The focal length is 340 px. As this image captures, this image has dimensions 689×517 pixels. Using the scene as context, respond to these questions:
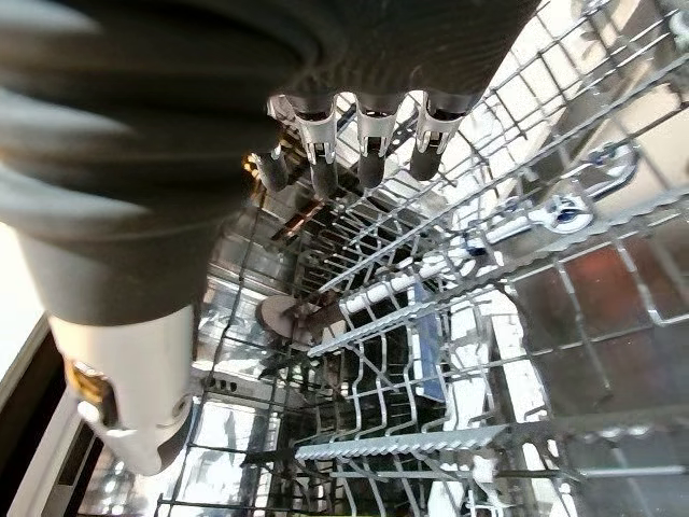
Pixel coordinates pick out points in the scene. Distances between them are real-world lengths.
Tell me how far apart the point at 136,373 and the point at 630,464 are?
0.766 ft

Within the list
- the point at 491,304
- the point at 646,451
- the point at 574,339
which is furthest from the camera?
the point at 491,304

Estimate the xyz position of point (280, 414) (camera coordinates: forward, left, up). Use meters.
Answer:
(0.389, 0.054, -0.159)

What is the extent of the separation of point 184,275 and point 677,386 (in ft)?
0.79

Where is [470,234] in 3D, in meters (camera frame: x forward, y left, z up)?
(0.312, -0.132, 0.037)

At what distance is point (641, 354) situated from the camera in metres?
0.19

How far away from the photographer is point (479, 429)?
0.18 meters

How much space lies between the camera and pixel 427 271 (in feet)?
1.11

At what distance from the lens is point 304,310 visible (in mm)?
446

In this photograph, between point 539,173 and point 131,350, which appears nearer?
point 131,350

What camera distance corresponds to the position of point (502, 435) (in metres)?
0.17

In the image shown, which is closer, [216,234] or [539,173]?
[216,234]

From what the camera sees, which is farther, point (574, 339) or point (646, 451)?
point (574, 339)

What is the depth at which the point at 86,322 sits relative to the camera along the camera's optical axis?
0.196 feet

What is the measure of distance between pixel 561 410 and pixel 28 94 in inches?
10.79

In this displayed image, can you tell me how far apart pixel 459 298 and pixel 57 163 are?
12.56 inches

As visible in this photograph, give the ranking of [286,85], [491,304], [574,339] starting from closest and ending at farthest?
[286,85], [574,339], [491,304]

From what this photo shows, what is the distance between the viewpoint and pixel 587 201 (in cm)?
23.8

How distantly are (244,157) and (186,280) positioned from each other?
0.03 m

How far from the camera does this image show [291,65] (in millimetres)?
57

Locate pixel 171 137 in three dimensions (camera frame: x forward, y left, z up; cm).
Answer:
(4.7, 2.2, 1.9)

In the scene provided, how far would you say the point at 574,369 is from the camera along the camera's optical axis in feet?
0.71

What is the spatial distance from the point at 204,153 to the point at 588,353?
254 mm
